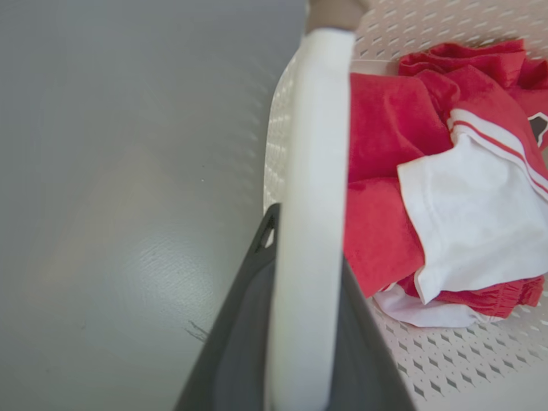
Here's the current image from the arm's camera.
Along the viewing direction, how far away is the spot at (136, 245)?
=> 20.2 centimetres.
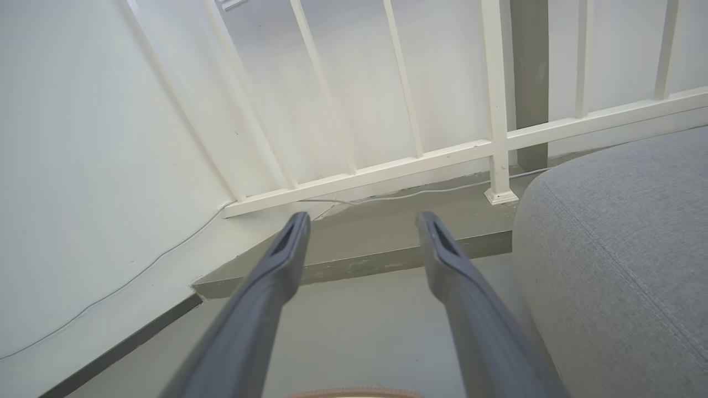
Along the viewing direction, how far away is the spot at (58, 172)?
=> 63.6 centimetres.
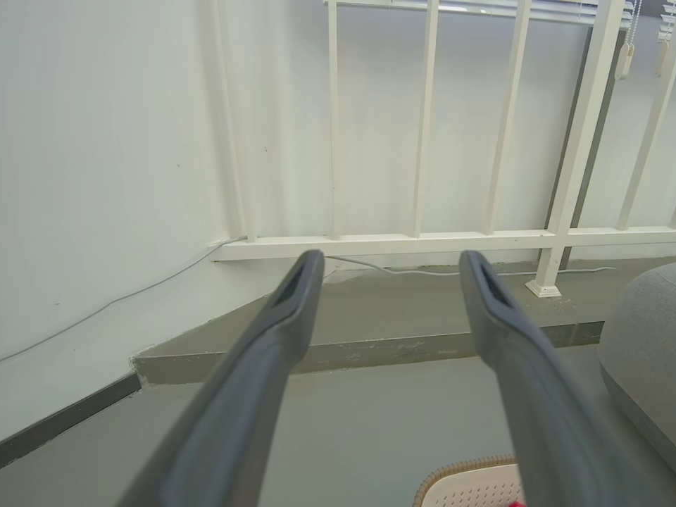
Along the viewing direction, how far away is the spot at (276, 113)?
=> 80.2 centimetres.
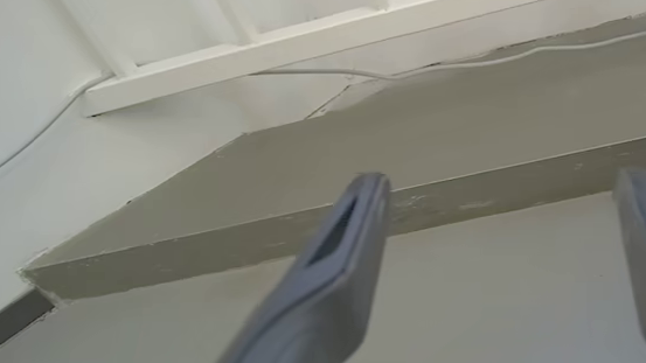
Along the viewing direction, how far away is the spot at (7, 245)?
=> 95.2 centimetres.
